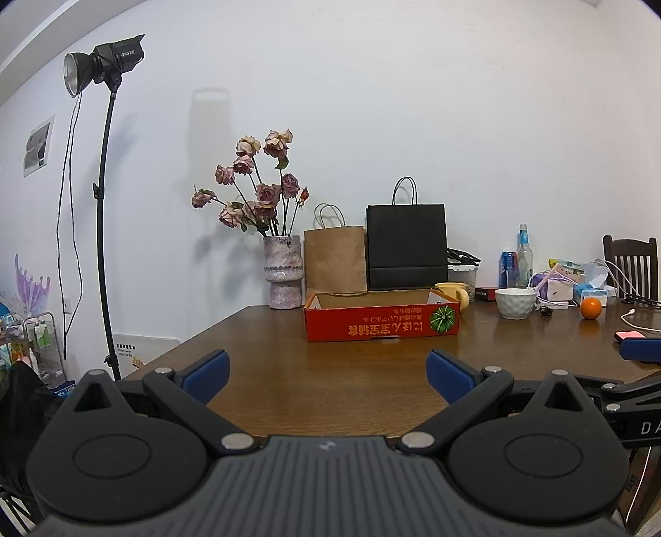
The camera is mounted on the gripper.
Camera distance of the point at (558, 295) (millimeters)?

I'd say 723 mm.

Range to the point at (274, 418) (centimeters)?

32.6 cm from the camera.

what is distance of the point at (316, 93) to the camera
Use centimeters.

Close to 102.2 cm.

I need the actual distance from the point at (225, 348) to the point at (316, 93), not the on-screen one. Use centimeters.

~95.4 cm

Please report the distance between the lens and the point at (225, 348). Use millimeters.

Roughly 590 mm.

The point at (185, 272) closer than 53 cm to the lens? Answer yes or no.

no

